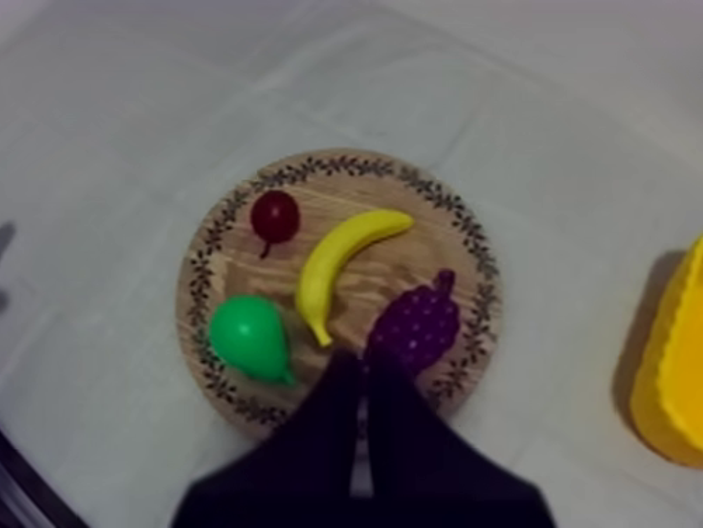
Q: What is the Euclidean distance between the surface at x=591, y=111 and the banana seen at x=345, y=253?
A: around 35.6 centimeters
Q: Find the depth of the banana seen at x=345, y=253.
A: around 50.0 centimeters
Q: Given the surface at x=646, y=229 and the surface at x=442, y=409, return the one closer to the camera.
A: the surface at x=442, y=409
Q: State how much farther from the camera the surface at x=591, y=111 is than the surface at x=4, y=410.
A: around 12.6 centimeters
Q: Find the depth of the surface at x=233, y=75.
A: around 62.6 centimeters
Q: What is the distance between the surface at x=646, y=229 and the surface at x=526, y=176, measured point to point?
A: around 14.8 centimeters
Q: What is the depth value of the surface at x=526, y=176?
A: around 56.2 centimeters
